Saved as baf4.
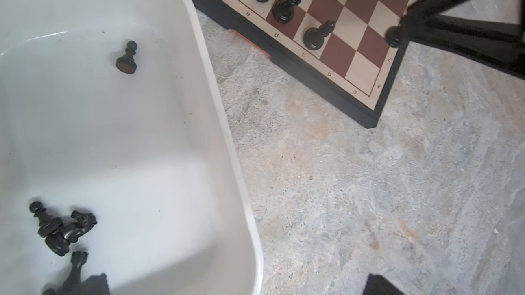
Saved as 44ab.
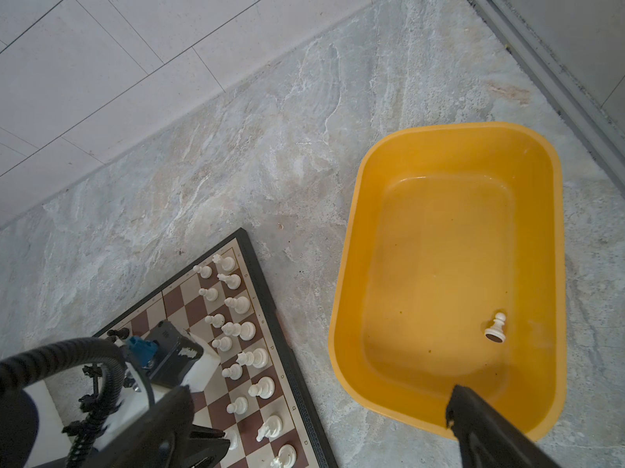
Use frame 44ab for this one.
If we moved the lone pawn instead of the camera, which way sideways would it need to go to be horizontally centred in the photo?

Left.

